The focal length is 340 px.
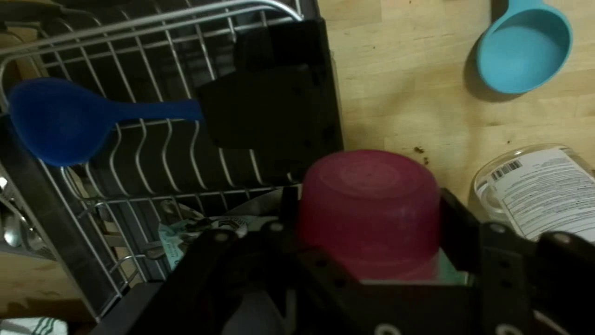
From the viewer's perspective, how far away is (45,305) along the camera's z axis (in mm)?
648

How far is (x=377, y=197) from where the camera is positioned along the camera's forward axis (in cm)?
14.1

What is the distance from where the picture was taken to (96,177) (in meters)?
0.411

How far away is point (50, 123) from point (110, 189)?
0.110 m

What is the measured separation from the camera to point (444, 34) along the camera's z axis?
1.059 feet

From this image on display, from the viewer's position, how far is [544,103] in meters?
0.340

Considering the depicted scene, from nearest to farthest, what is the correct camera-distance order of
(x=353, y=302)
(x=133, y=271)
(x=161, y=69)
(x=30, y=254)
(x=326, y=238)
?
1. (x=353, y=302)
2. (x=326, y=238)
3. (x=161, y=69)
4. (x=133, y=271)
5. (x=30, y=254)

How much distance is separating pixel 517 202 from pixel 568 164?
6.0 centimetres

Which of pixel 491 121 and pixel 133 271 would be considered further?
pixel 133 271

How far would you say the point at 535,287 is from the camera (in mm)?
115

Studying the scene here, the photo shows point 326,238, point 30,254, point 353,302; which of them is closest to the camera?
point 353,302

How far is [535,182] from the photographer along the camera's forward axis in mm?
301

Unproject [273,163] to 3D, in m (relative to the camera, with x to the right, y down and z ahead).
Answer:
(-0.018, -0.004, 0.235)

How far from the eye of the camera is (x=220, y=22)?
30.2cm

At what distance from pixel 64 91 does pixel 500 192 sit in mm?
419

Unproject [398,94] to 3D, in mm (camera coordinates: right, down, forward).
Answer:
(102, -78, 356)

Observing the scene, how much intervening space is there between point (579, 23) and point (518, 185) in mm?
153

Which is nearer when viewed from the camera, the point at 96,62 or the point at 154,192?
the point at 96,62

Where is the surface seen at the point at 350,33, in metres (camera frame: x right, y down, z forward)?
(0.050, -0.132, 0.333)

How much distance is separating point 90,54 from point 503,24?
381 millimetres

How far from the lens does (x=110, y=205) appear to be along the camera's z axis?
0.423 m

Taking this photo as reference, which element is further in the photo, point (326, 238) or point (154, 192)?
point (154, 192)

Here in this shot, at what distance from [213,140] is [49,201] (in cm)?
24.0
